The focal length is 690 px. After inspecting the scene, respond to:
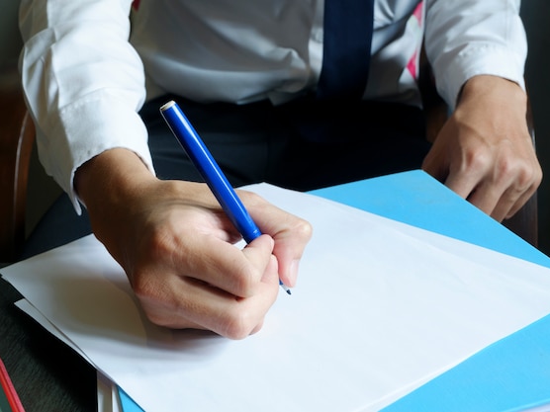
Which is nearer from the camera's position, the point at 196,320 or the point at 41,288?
the point at 196,320

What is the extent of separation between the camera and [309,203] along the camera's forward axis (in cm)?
61

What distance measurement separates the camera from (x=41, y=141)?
0.69 meters

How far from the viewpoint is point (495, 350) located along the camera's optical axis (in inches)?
16.7

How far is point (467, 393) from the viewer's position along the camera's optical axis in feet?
1.27

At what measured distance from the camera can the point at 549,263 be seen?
52 cm

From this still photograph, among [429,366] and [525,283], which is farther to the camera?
[525,283]

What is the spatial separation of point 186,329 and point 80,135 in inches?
9.4

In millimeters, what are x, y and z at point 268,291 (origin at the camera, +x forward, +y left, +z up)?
(430, 4, -53)

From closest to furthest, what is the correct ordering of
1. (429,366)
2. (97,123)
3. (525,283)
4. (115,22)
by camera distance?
1. (429,366)
2. (525,283)
3. (97,123)
4. (115,22)

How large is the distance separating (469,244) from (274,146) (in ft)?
1.35

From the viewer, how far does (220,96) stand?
0.93 metres

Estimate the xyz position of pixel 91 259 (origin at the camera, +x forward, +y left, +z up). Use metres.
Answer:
(0.54, 0.14, -0.04)

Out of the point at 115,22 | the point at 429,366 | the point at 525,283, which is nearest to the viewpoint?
the point at 429,366

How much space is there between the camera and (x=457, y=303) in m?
0.47

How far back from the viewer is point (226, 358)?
42 cm

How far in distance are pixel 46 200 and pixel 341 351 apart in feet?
4.01

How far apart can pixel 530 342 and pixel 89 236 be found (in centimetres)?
35

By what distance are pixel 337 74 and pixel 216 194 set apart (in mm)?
483

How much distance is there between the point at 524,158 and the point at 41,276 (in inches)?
18.9

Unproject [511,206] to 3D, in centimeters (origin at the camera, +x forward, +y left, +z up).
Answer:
(73, -25, 0)

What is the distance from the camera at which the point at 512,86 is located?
31.6 inches

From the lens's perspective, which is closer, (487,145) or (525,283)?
(525,283)
